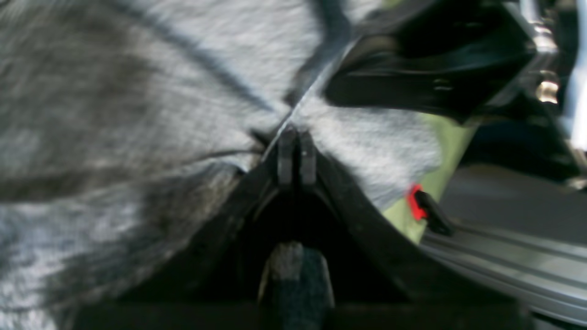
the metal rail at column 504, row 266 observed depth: 29.8 cm.
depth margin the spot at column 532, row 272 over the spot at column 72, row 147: 18.9 cm.
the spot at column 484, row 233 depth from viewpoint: 31.8 cm.
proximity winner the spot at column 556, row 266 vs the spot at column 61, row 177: The spot at column 61, row 177.
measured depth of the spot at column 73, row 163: 9.2 cm.
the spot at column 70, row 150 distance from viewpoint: 9.2 cm.
